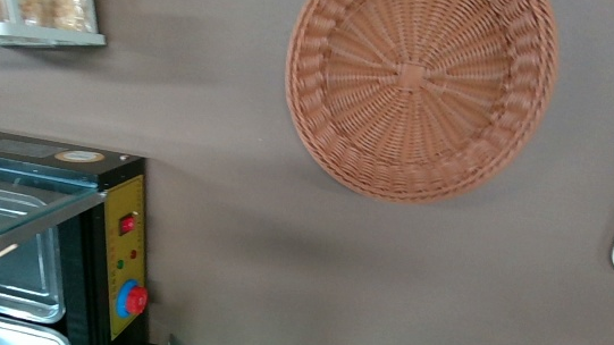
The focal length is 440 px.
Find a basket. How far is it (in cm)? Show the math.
Pixel: (421, 59)
Edge pixels: (286, 80), (554, 80)
Size in the image = 554 - 286 = 268 px
Real size ≈ 29.2 cm
Depth = focal length · real size / size in the image = 440 · 29.2 / 268 = 47.9 cm
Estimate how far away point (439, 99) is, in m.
0.534
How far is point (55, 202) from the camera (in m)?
0.492
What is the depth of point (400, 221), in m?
0.612
